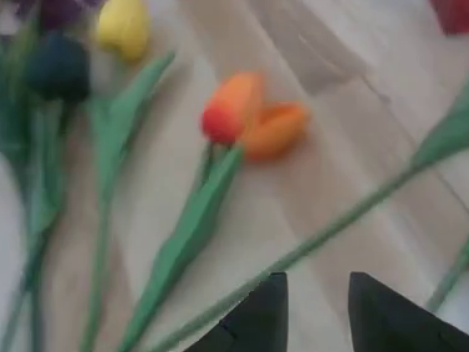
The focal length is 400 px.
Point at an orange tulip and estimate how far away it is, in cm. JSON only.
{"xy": [233, 108], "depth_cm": 20.3}
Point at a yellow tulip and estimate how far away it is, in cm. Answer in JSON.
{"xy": [122, 21], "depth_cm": 26.1}
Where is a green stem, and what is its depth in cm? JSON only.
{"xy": [106, 204], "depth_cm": 22.9}
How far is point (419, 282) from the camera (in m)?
0.176
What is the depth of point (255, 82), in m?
0.211
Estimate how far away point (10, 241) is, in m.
0.232
